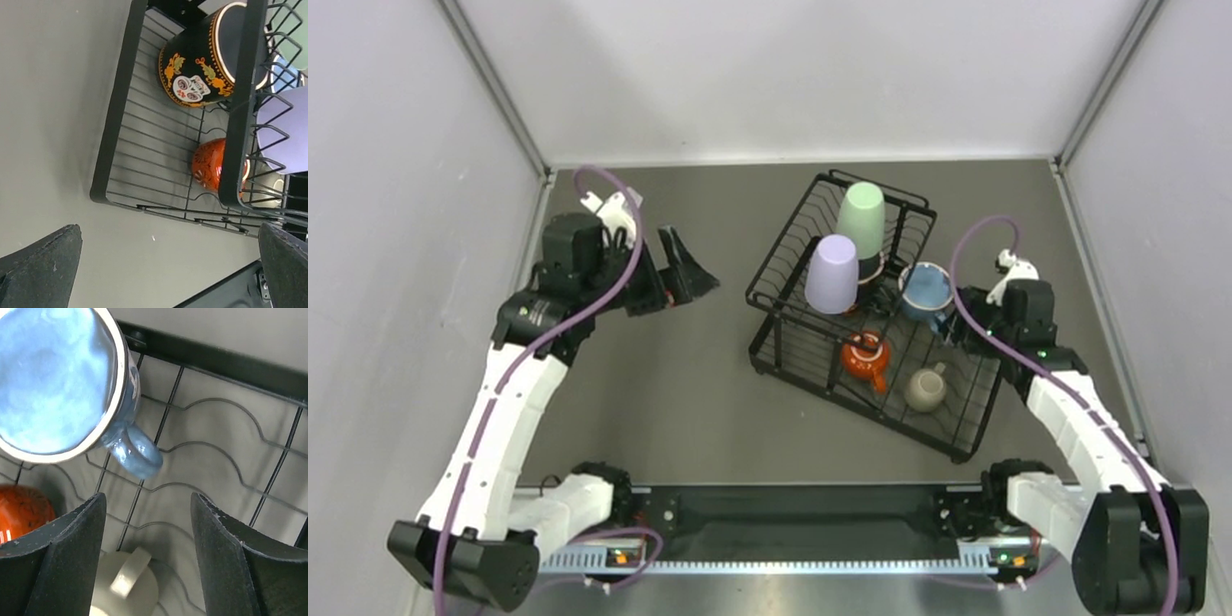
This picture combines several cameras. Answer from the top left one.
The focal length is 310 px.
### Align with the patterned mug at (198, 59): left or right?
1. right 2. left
1

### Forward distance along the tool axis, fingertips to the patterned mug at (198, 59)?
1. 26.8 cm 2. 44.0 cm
1

